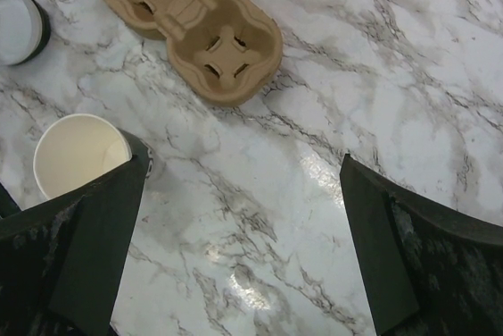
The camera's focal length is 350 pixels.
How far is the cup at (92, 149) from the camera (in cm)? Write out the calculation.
Physical size: about 11.1 cm
Edge pixels: (33, 162), (140, 139)
Size in the image = sqrt((140 - 33)^2 + (162 - 139)^2) = 109 px
Depth = focal length * physical size / size in the image = 350 * 11.1 / 109 = 35.6 cm
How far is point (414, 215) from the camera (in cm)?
8.6
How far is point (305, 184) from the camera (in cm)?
40.4
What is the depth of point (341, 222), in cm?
39.7
